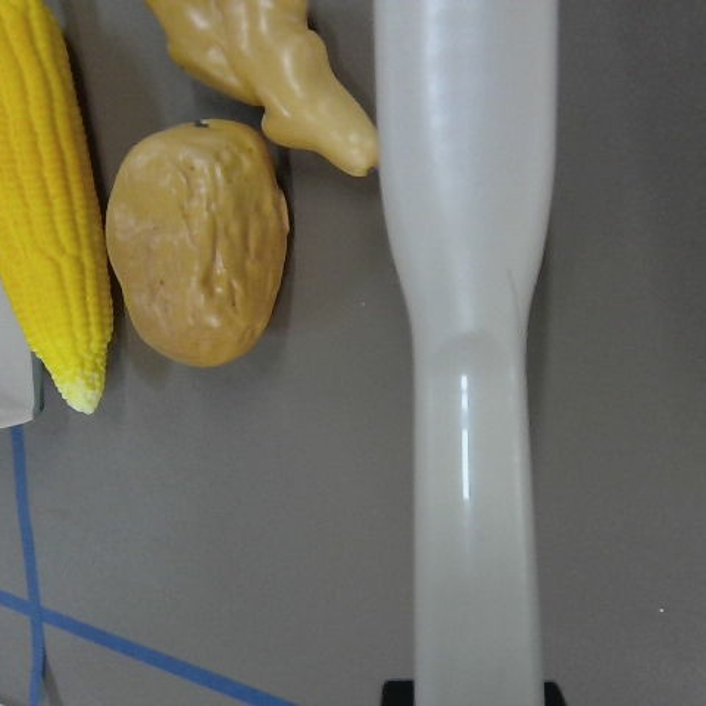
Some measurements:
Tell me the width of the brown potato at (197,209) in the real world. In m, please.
The estimated width of the brown potato at (197,209) is 0.066m.
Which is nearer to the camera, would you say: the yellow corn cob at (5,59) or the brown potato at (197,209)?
When the yellow corn cob at (5,59) and the brown potato at (197,209) are compared by distance to the camera, the closer is the brown potato.
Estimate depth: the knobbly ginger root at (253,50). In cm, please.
The range from the camera to the knobbly ginger root at (253,50) is 23.8cm.
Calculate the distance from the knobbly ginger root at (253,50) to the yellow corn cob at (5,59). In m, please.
Measured point to point, the knobbly ginger root at (253,50) and the yellow corn cob at (5,59) are 0.115m apart.
